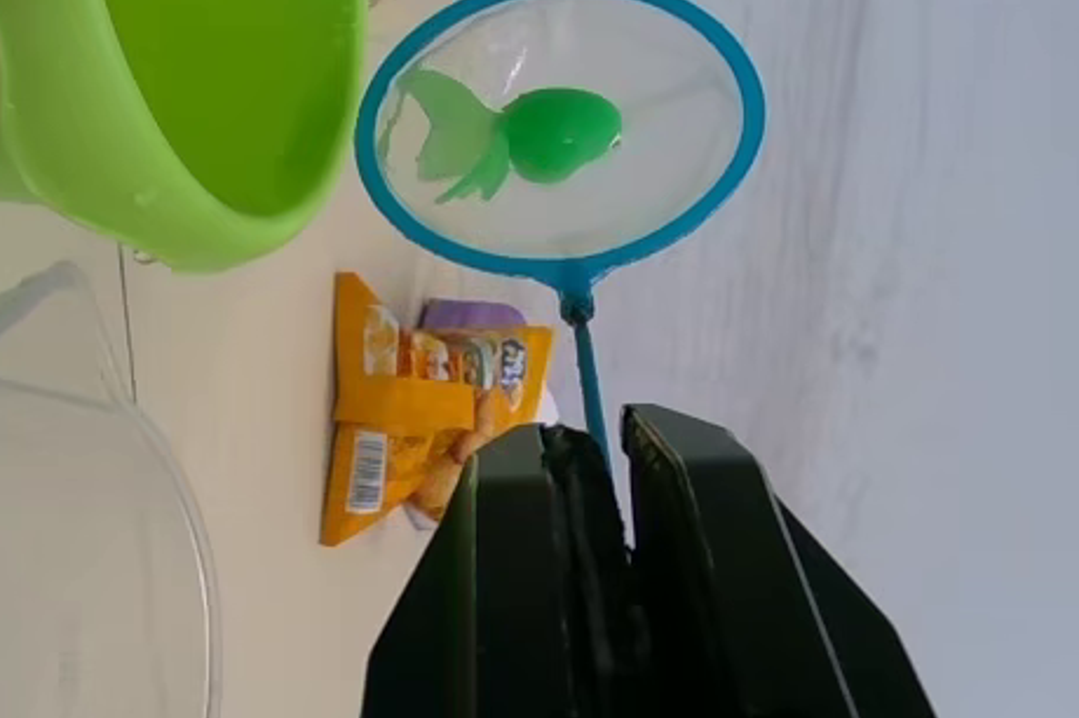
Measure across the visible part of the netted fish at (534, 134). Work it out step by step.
Actual size ~ 3.7 cm
Edges: (428, 134), (620, 134)
Size in the image = 620 - 428 = 192 px
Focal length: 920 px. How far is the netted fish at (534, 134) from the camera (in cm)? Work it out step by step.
Depth = focal length * actual size / size in the image = 920 * 3.7 / 192 = 17.7 cm
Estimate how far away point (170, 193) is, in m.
0.158
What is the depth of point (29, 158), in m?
0.135
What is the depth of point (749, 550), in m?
0.066
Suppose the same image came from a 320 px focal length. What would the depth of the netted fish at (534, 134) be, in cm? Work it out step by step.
Depth = focal length * actual size / size in the image = 320 * 3.7 / 192 = 6.2 cm
